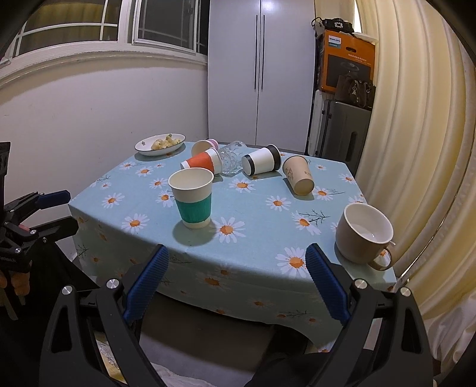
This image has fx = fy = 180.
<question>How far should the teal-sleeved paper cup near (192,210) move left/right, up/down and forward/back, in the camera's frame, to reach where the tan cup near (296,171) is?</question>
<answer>right by 211 mm; up by 82 mm; forward by 114 mm</answer>
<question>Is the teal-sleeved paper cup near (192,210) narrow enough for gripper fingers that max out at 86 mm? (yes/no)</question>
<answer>yes</answer>
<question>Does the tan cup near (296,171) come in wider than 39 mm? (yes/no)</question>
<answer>yes</answer>
